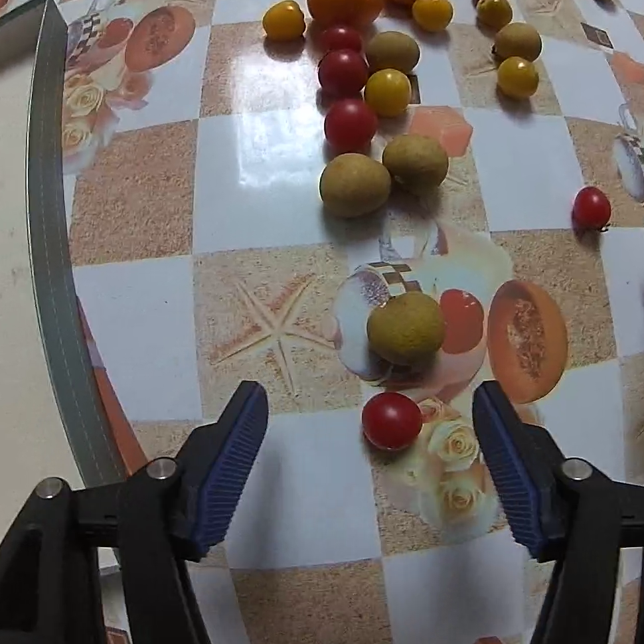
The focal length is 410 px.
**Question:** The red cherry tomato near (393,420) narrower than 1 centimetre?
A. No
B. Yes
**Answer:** A.

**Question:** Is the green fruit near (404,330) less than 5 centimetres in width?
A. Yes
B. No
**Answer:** A.

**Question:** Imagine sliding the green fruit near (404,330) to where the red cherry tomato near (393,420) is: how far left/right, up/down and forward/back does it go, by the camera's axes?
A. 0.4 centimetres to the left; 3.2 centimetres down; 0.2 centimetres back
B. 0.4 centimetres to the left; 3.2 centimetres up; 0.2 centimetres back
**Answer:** A.

